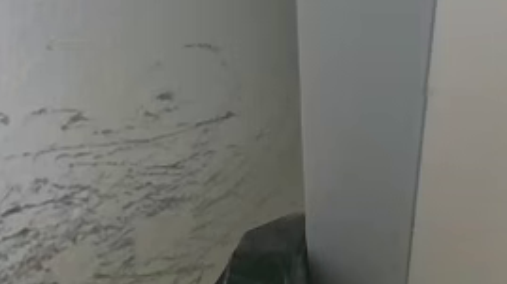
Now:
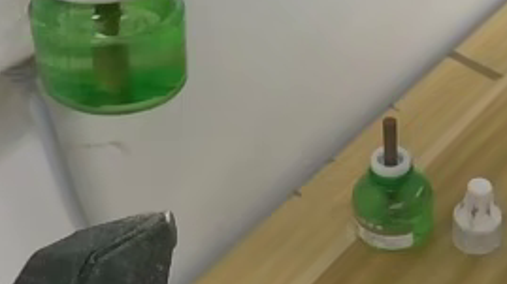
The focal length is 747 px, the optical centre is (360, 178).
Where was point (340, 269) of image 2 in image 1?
out of view
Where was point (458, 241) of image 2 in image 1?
out of view
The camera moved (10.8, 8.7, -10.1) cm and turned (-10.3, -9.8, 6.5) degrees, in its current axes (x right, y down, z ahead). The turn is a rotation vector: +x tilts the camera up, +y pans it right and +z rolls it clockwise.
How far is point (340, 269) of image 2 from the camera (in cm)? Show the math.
Same point in image 1: out of view, so can't triangulate
Estimated depth ≈ 40.4 cm
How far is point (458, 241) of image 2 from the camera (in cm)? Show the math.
Same point in image 1: out of view, so can't triangulate
Estimated depth ≈ 40.8 cm
